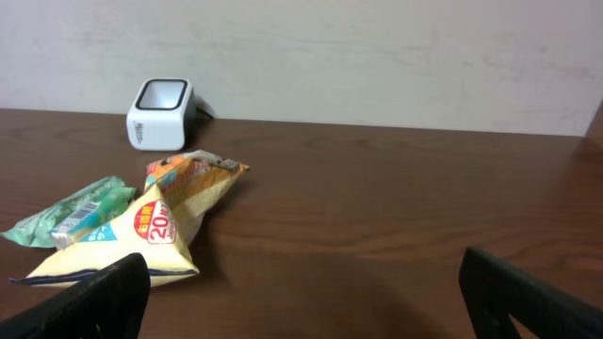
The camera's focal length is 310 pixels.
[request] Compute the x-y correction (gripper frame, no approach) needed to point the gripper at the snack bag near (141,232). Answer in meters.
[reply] Left: 0.119 m, down: 0.067 m.
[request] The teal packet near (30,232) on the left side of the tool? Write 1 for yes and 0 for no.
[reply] 1
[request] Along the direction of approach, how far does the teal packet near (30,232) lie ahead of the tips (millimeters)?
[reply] About 166 mm.
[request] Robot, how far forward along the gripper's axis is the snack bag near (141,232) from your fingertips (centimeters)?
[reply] About 11.5 cm.
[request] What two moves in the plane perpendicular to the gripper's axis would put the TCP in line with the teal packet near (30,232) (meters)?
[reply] Left: 0.260 m, down: 0.106 m.
